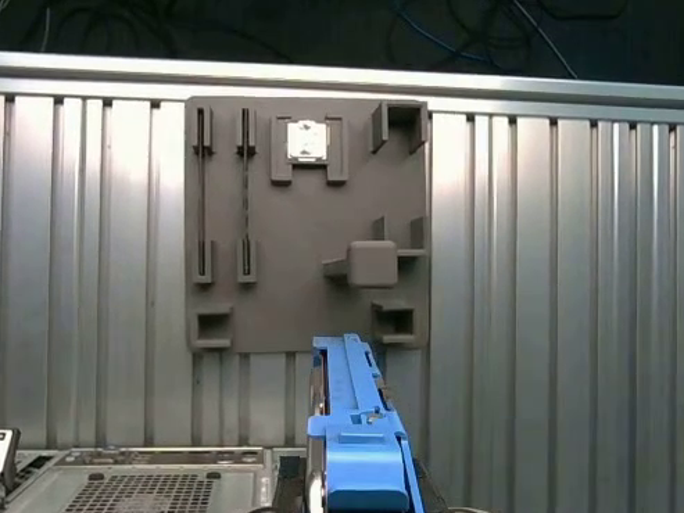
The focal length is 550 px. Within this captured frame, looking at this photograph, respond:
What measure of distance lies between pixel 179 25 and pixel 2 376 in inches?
42.52

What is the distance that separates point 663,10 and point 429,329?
1419 millimetres

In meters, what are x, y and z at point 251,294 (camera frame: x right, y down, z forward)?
(-0.077, 0.033, 0.464)

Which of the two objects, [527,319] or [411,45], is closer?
[527,319]

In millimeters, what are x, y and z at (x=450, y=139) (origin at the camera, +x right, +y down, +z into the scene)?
(97, -105, 501)

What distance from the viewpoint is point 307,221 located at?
472 mm

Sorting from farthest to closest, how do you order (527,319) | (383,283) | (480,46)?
(480,46) > (527,319) > (383,283)

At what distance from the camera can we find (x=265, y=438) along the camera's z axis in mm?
465

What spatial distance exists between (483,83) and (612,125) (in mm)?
130

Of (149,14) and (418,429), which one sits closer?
(418,429)

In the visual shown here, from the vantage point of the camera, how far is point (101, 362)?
0.451 metres

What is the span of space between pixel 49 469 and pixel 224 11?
3.890 ft

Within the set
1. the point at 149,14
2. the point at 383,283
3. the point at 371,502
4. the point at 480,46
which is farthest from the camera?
the point at 480,46

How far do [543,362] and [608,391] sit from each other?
6.9 centimetres

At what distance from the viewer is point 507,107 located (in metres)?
0.509

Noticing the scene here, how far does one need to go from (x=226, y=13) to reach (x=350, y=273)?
1.174 meters

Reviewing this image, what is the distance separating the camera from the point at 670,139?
1.744 ft

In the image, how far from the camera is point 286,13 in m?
1.329

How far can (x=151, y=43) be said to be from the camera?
1289 millimetres

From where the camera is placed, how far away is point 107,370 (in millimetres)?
451

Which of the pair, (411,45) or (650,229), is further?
(411,45)

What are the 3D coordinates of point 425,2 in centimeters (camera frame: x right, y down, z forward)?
(20.6, -63.0, 137.5)

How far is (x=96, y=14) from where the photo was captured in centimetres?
127.8
